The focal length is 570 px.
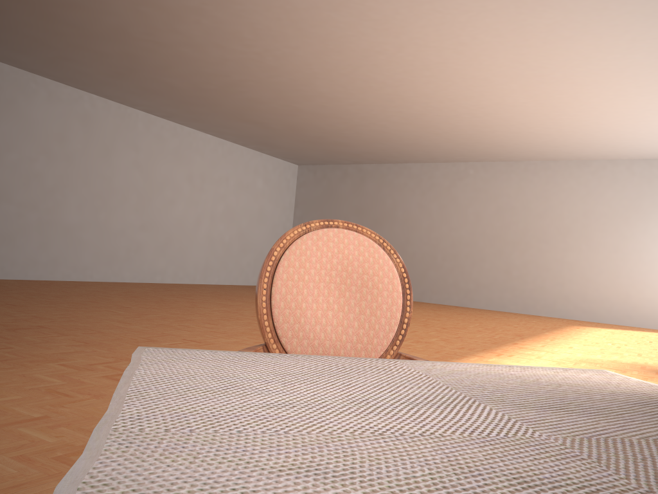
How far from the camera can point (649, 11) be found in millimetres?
6474

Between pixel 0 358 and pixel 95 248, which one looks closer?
pixel 0 358

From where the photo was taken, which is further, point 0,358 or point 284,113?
point 284,113

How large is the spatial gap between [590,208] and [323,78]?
8.11 metres

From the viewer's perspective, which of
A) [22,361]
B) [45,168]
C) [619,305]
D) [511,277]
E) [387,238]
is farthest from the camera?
[387,238]

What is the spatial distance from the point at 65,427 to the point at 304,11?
6.17 meters

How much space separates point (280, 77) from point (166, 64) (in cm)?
196

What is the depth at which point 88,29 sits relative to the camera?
8530mm

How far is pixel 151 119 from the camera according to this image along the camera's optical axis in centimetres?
1354

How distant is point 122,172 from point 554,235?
10.6 m

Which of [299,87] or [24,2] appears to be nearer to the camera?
[24,2]

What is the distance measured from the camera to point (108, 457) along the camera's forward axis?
0.37m

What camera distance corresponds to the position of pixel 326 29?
7.74m

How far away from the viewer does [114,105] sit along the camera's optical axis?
12.6m

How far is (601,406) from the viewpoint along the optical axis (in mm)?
675

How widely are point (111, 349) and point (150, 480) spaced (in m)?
4.50

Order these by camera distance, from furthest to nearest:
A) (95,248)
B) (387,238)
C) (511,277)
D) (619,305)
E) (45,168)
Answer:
(387,238) > (511,277) > (619,305) > (95,248) > (45,168)

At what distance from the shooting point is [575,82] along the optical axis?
350 inches

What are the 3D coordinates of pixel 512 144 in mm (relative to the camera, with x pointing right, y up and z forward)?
(4284, 2555, 13307)

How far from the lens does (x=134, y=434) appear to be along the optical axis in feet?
1.39

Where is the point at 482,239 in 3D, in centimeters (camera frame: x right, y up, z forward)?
(418, 39, 1547)

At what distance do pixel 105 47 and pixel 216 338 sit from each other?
6.09m

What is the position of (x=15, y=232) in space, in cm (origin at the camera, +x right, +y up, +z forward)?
(-602, 41, 1095)
